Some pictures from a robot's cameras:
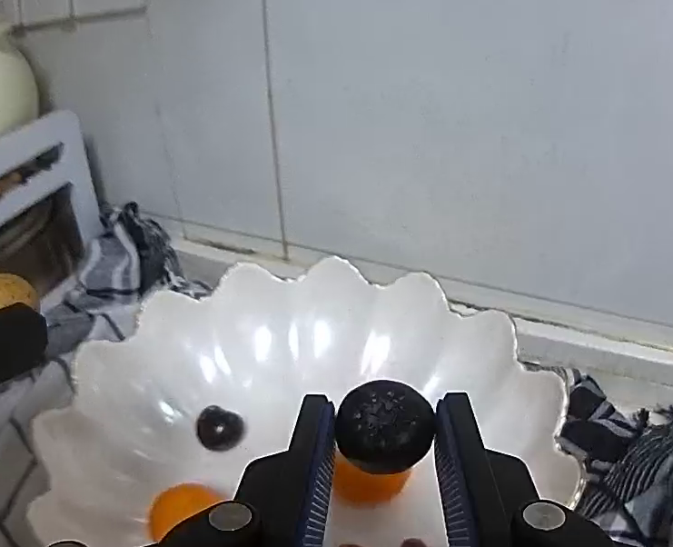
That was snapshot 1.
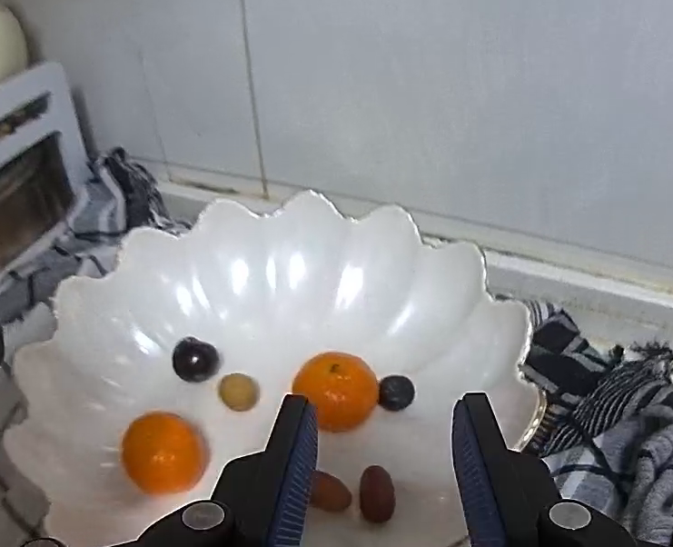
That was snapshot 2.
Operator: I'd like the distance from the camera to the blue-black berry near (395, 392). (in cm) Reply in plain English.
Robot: The blue-black berry near (395, 392) appears at a camera distance of 31 centimetres.
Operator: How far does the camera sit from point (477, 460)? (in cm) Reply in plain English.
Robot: Point (477, 460) sits 10 centimetres from the camera.
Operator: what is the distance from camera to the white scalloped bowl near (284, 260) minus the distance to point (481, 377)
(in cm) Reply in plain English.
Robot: The difference in camera distance, the white scalloped bowl near (284, 260) minus point (481, 377), is 8 centimetres.
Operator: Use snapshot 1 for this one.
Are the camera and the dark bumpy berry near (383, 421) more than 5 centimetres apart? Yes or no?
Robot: Yes
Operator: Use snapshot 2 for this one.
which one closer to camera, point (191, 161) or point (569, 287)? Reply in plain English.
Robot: Depth-wise, of point (191, 161) and point (569, 287), the nearer is point (569, 287).
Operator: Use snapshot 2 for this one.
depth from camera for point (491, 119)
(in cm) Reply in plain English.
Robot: Along the camera's viewing axis, point (491, 119) is 32 centimetres out.
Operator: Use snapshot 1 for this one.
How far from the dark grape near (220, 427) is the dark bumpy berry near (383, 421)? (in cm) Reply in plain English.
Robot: The Euclidean distance from the dark bumpy berry near (383, 421) to the dark grape near (220, 427) measures 22 centimetres.
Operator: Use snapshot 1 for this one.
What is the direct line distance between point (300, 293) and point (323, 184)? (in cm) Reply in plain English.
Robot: Taking depth into account, point (300, 293) and point (323, 184) are 8 centimetres apart.
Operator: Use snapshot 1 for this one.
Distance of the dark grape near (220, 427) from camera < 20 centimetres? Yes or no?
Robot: No
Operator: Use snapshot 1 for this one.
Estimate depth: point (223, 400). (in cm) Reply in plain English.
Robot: The z-distance from the camera to point (223, 400) is 35 centimetres.
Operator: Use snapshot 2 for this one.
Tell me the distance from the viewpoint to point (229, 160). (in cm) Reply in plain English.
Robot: The photo places point (229, 160) at a depth of 44 centimetres.
